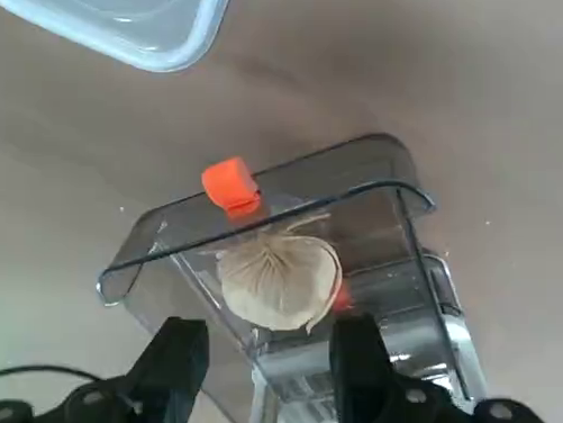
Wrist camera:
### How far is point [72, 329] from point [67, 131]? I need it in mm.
It comes to 175 millimeters.

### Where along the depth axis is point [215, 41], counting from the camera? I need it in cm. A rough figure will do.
The camera is 20 centimeters from point [215, 41].

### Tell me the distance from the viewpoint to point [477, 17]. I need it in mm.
The camera is 186 millimeters from point [477, 17].

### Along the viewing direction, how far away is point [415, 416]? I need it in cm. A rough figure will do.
It's about 9 centimeters away.

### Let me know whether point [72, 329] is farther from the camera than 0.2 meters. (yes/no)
Yes

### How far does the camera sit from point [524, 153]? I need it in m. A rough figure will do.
Looks like 0.22 meters.

